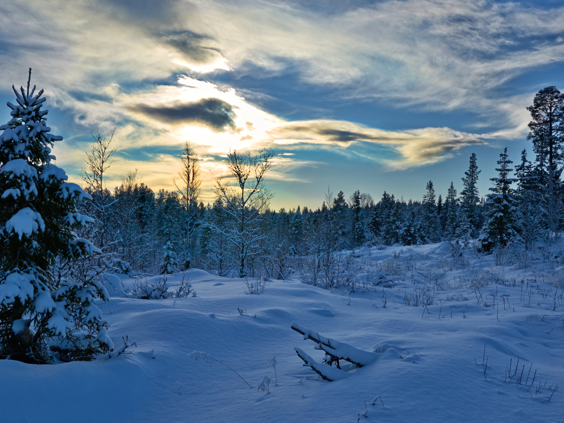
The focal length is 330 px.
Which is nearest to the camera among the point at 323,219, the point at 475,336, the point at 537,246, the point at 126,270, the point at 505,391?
the point at 505,391

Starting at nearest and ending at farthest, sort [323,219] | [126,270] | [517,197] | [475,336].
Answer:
[475,336] → [126,270] → [323,219] → [517,197]

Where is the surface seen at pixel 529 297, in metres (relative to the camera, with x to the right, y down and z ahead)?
(5.66, 2.00, 8.42)

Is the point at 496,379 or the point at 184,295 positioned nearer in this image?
the point at 496,379

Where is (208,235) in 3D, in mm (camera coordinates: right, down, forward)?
(-6633, 2158, 29155)

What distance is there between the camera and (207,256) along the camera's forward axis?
3311 cm

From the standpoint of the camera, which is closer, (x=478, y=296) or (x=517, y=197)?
(x=478, y=296)

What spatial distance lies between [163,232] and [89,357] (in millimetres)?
49423

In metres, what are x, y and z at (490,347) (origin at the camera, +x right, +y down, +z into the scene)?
(2.65, 1.75, 4.62)

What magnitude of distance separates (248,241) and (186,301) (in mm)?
13262

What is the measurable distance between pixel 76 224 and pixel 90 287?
2.64 feet

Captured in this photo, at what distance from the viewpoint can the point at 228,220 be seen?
25.2m

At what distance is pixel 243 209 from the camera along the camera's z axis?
813 inches

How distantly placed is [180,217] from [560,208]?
4199 centimetres

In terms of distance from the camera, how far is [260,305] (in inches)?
276

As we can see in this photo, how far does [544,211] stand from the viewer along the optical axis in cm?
3109

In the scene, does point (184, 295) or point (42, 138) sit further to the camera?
point (184, 295)

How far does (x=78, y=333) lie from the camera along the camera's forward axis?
4.21 m

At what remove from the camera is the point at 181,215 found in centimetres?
4772

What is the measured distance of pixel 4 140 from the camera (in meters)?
3.30

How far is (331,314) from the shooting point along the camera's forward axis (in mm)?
6872

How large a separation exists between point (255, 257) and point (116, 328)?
21.0 m

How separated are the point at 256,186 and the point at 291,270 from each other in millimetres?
6724
